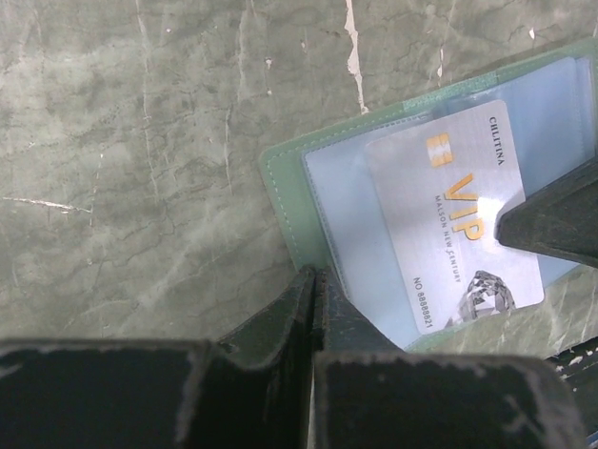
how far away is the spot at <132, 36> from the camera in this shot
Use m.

Approx. 0.123 meters

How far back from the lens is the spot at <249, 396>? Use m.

Approx. 0.047 meters

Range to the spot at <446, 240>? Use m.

Approx. 0.158 meters

